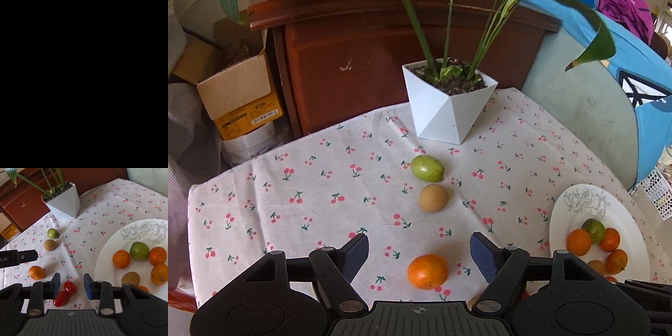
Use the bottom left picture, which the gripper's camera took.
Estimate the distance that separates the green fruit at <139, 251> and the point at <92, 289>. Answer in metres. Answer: Around 0.110 m, point to point.
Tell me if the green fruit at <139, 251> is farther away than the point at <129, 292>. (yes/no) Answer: Yes.
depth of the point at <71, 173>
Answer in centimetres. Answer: Looks like 31.4 cm.
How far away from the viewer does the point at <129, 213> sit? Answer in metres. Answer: 0.263 m from the camera.
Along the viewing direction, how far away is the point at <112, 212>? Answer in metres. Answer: Its depth is about 0.284 m.
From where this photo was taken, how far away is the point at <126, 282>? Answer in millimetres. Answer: Looks like 159 mm.
